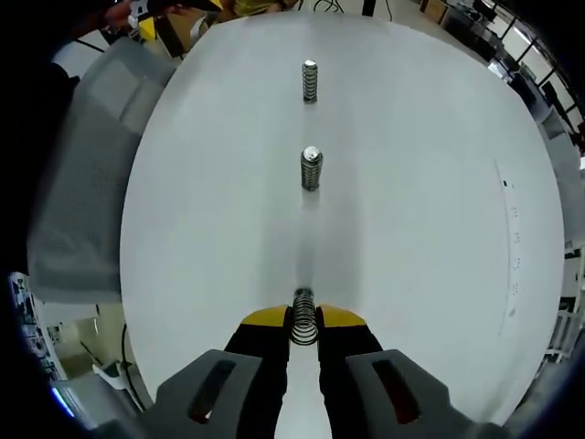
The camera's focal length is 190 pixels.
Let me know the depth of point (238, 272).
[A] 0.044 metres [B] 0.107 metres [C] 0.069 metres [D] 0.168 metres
[D]

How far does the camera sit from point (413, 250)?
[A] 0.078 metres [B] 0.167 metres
[B]

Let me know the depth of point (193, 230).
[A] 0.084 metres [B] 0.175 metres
[B]

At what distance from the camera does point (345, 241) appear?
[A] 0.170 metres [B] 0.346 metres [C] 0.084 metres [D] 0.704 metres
[A]

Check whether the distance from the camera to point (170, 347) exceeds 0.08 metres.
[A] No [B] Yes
[B]

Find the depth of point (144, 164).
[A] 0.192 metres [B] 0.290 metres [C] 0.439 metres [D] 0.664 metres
[A]

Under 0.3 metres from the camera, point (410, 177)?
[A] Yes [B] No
[A]

